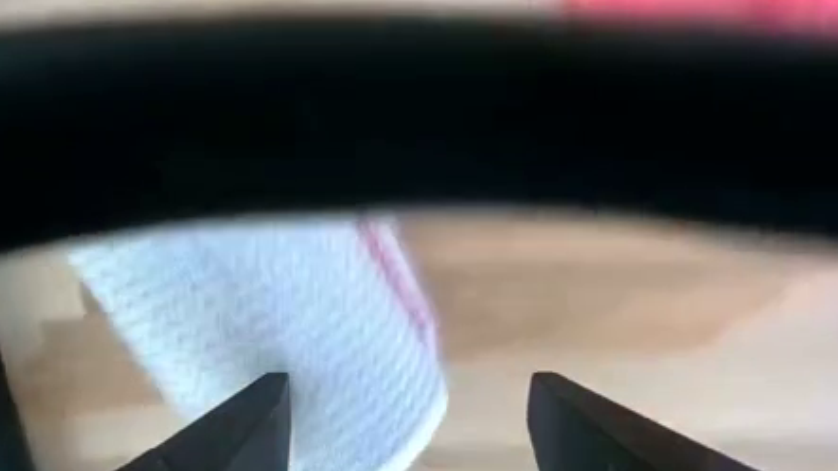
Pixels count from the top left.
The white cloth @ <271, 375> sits 26 millimeters from the gripper's fingertips.
